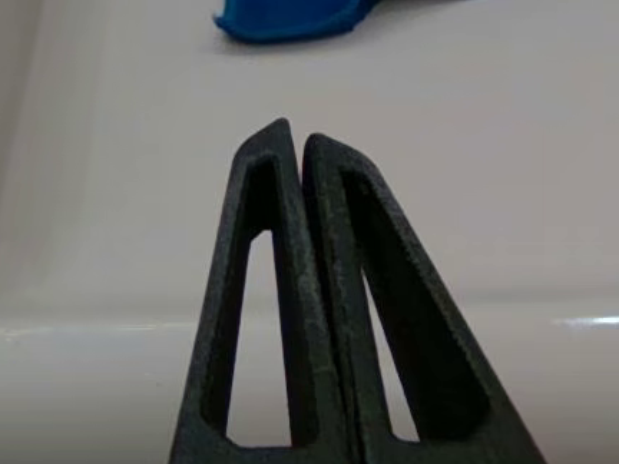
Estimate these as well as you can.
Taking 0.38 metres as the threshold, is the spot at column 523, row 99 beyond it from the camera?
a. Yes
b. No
b
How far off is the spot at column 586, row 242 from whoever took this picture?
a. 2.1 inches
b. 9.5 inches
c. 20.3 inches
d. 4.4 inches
b
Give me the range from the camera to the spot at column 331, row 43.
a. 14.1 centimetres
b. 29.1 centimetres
b
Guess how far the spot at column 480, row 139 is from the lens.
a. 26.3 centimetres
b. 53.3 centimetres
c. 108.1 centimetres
a
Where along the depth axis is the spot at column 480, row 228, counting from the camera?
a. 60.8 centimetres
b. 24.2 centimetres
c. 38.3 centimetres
b
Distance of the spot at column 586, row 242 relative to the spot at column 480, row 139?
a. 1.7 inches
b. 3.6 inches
a
